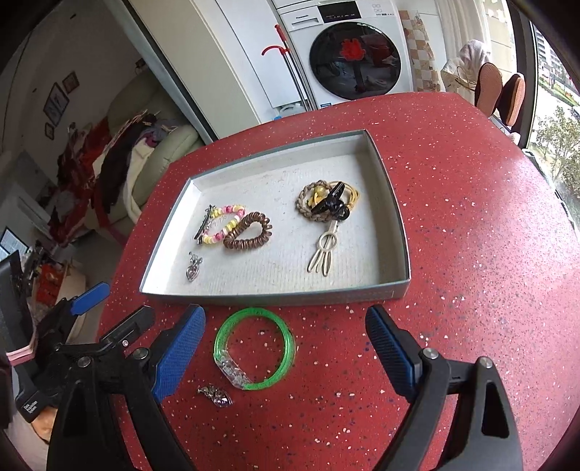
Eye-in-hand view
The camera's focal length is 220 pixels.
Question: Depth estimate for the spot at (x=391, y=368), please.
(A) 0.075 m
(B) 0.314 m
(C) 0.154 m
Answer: A

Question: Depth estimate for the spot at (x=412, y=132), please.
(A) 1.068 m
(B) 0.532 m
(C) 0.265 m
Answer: C

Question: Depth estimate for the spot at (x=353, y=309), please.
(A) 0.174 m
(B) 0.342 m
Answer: A

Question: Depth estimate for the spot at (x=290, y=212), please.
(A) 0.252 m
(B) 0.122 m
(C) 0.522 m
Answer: A

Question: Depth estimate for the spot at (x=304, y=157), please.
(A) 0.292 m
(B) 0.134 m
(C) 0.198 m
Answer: A

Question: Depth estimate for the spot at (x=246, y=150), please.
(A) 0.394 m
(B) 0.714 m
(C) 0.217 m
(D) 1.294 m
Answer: A

